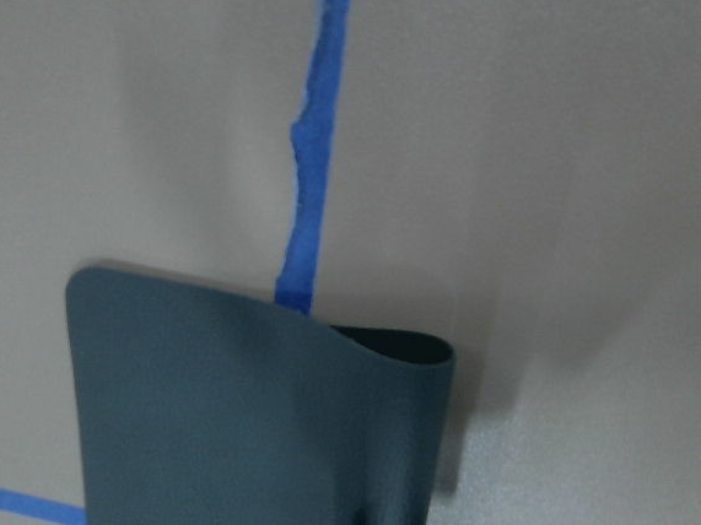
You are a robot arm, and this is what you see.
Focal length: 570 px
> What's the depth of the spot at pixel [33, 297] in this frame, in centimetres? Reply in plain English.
Looks like 16.8 centimetres.
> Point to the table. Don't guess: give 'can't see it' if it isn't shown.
[569, 211]
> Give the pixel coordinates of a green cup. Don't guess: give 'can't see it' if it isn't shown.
can't see it
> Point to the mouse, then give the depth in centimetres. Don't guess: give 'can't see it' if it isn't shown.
can't see it
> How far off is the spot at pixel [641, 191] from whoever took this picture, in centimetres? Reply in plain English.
Roughly 13.0 centimetres from the viewpoint.
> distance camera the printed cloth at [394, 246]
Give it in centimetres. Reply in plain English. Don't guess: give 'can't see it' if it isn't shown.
can't see it
